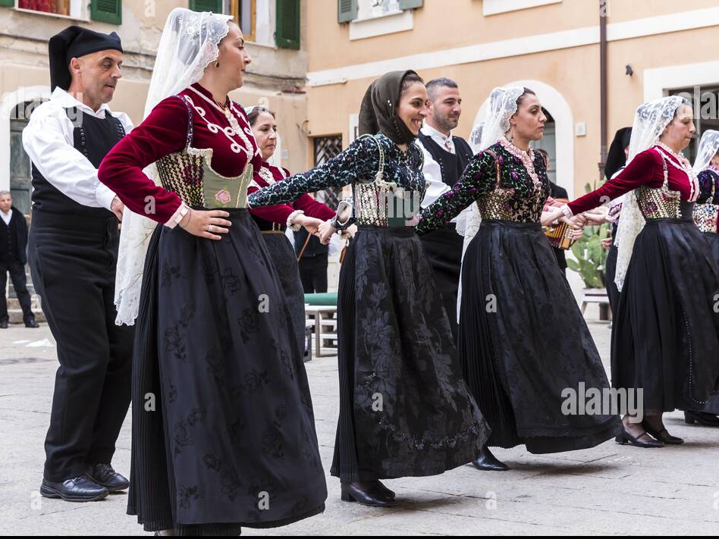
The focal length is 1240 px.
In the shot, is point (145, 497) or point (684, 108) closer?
point (145, 497)

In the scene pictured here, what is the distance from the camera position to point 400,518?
4.85 metres

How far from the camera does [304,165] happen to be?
20.8 metres

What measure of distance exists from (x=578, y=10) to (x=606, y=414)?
11655 mm

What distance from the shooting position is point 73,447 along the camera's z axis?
525 centimetres

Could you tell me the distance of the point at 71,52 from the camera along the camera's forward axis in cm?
539

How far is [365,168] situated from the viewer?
5.18m

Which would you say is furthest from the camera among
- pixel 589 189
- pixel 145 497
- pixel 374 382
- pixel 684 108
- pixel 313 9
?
pixel 313 9

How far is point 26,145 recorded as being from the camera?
5269 millimetres

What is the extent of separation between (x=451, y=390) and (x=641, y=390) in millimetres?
1991

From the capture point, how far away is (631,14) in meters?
16.1

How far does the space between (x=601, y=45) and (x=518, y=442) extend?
11.4 metres

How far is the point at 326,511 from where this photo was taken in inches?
198

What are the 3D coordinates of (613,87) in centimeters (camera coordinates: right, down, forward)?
(337, -242, 1634)

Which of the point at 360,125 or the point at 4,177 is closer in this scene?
the point at 360,125

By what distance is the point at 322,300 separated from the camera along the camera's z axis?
1262cm

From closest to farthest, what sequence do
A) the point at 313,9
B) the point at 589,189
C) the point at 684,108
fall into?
1. the point at 684,108
2. the point at 589,189
3. the point at 313,9

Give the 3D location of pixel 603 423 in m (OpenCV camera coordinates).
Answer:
(1.15, 0.73, 5.84)

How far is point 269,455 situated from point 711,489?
2297 millimetres

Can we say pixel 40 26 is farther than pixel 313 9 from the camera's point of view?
No

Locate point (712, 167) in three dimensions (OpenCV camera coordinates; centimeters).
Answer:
(219, -63, 764)
